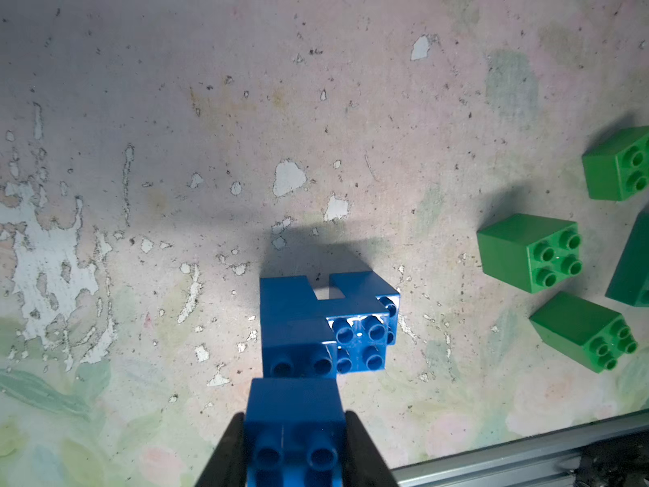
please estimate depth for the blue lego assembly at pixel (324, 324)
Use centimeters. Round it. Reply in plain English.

Approximately 13 cm.

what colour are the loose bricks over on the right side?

the loose bricks on the right are green.

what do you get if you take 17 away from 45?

45 minus 17 is 28.

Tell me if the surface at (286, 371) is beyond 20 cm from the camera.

No.

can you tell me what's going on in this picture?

a dark gripper is holding a blue toy brick above some other blue bricks on a worn, patchy painted surface, with a few green bricks off to the right.

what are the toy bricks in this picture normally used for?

they're normally snapped together to build things during play.

